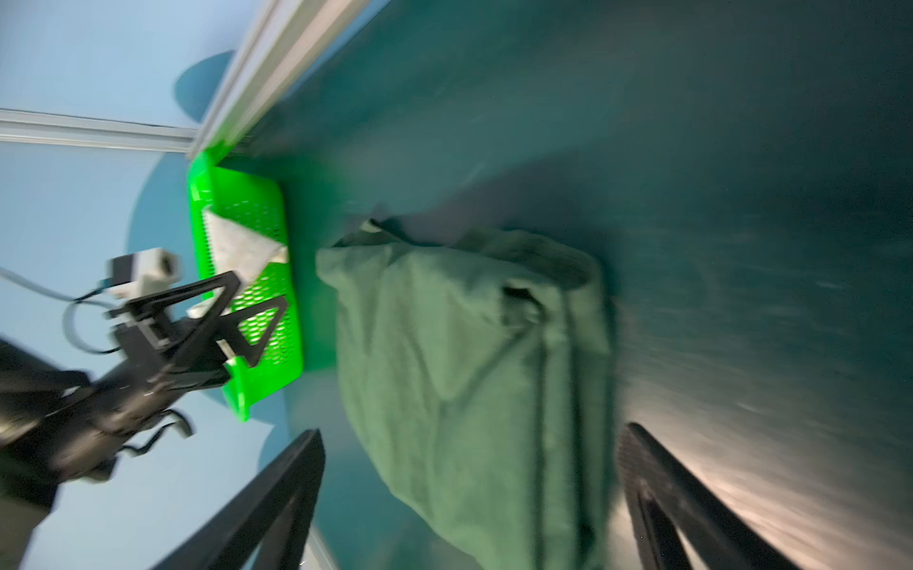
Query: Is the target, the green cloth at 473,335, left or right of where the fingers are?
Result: For the green cloth at 473,335, it's right.
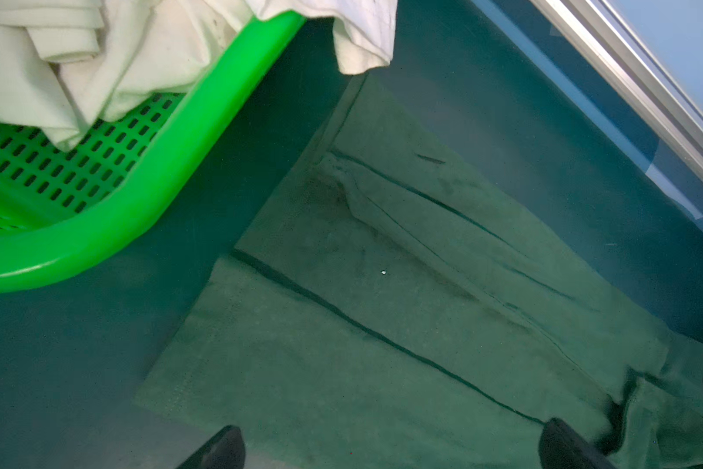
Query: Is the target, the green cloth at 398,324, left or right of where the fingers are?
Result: For the green cloth at 398,324, it's right.
